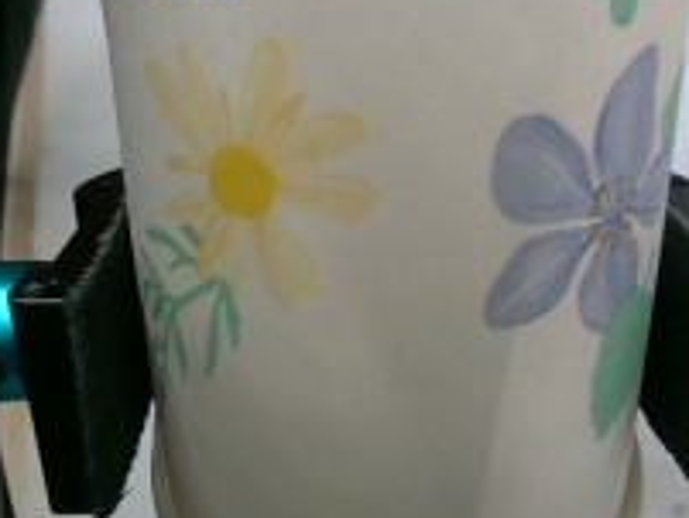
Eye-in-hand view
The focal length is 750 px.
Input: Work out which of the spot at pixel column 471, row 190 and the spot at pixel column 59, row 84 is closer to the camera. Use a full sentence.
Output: Looking at the spot at pixel column 471, row 190 and the spot at pixel column 59, row 84, the camera sits closer to the spot at pixel column 471, row 190.
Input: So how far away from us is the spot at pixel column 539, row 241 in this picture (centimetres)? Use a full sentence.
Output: From where the picture was taken, the spot at pixel column 539, row 241 is about 7.0 cm away.
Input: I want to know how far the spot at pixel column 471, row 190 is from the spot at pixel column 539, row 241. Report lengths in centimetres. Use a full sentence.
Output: From the spot at pixel column 471, row 190 to the spot at pixel column 539, row 241 it is 0.9 cm.
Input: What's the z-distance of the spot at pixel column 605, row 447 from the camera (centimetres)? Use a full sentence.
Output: From the viewpoint of this photo, the spot at pixel column 605, row 447 is 8.4 cm away.
